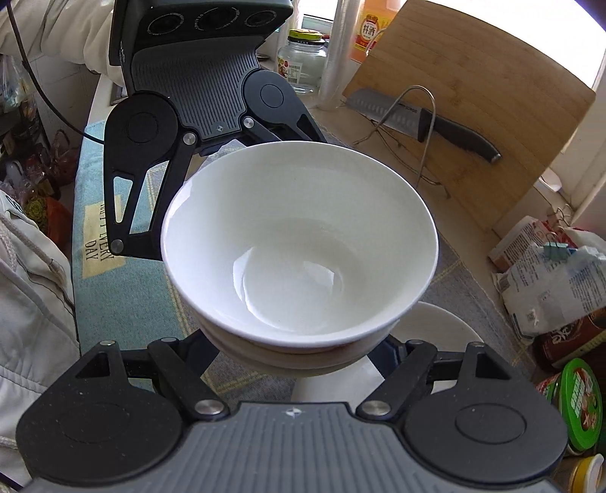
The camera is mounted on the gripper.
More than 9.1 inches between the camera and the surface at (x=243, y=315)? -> No
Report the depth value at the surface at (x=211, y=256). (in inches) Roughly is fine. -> 5 inches
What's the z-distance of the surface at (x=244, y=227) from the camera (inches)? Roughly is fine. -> 5 inches
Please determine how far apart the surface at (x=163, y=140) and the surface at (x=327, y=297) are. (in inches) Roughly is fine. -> 5 inches
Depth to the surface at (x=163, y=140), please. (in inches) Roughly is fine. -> 5 inches
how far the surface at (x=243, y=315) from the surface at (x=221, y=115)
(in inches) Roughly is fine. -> 4 inches
